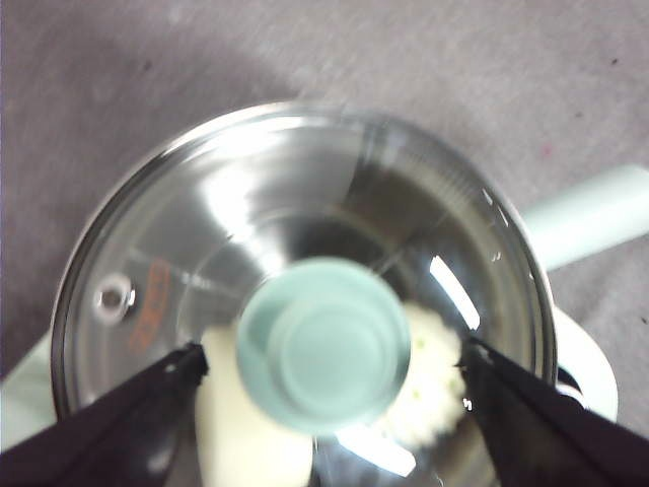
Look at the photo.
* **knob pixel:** x=325, y=346
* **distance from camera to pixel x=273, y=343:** 4.2 in
